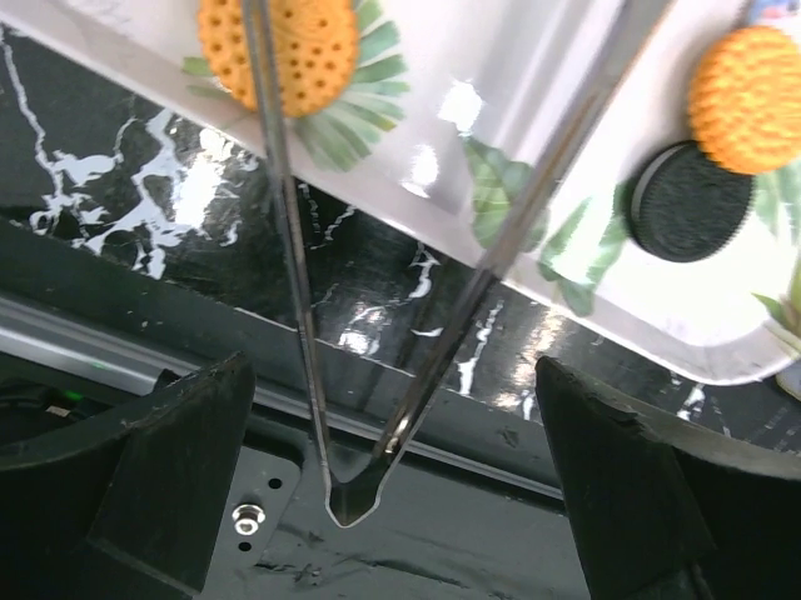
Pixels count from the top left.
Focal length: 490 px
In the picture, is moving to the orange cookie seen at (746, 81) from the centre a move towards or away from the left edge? away from
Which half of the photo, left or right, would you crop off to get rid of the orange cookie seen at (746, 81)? right
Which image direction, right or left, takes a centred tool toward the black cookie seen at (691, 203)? right
